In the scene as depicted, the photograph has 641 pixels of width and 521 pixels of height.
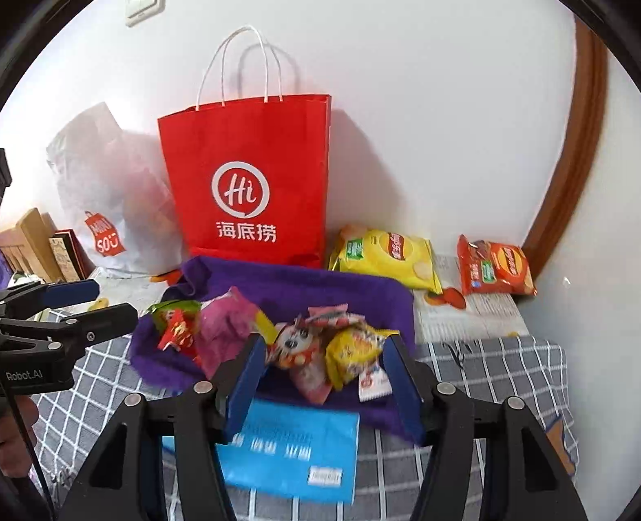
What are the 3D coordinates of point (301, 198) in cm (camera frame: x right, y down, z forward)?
(-2.3, -7.7, 30.9)

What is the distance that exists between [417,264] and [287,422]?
314 mm

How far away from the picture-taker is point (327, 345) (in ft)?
0.842

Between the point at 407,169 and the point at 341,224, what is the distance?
0.158 metres

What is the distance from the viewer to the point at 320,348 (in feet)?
0.832

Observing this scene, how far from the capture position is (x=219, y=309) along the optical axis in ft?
0.803

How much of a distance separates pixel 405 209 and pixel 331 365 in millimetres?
308

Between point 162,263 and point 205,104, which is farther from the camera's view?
point 162,263

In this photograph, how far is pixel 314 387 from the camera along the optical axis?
240mm

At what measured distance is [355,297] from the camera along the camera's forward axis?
14.25 inches

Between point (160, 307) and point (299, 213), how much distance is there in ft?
0.706

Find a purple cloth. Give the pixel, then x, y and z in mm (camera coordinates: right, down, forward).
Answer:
(303, 289), at (-26, 43, 376)

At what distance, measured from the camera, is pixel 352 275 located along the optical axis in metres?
0.369

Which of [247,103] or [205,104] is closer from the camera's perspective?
[247,103]

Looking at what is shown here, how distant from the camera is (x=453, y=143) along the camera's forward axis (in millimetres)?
338

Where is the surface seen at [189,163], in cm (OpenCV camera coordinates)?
(-17.5, -13.3, 28.8)

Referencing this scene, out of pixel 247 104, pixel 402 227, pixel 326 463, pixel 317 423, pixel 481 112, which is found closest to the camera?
pixel 326 463

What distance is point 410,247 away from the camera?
0.414 meters
